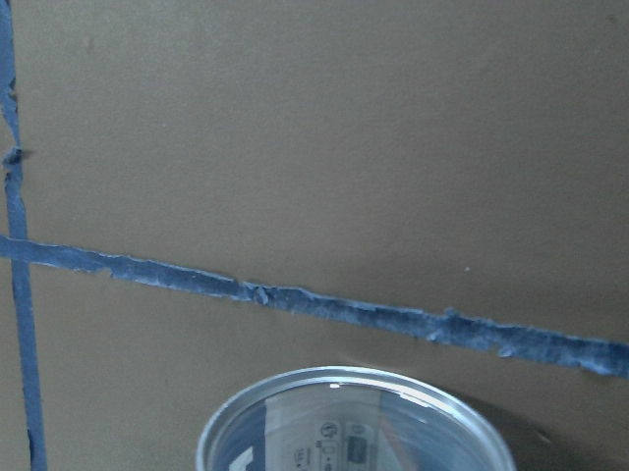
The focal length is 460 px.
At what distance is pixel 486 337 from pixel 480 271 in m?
0.020

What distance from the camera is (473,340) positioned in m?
0.135

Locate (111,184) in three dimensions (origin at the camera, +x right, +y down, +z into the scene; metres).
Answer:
(-0.074, -0.019, 0.167)

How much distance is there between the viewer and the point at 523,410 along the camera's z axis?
134mm

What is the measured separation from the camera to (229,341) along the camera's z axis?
163mm

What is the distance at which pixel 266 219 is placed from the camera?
15.0cm

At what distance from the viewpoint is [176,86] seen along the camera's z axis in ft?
0.495

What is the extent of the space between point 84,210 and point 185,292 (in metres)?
0.051

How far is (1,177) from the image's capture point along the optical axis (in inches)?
7.25

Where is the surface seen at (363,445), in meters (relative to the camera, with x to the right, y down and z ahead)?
(0.016, 0.068, 0.149)

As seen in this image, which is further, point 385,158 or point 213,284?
point 213,284

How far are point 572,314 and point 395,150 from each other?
0.218 feet

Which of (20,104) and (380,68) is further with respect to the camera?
(20,104)

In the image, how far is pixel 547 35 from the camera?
0.115 metres

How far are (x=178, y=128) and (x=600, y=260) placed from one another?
0.133 meters

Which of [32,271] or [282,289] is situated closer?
[282,289]

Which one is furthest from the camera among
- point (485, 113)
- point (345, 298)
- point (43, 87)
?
point (43, 87)

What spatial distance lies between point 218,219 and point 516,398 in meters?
0.109

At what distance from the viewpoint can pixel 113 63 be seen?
15.7 centimetres

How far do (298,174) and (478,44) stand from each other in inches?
2.43

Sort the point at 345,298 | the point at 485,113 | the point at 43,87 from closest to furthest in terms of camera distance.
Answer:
the point at 485,113
the point at 345,298
the point at 43,87

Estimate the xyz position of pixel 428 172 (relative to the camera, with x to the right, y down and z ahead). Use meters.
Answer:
(0.032, -0.019, 0.130)

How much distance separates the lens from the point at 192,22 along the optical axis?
14.5 centimetres
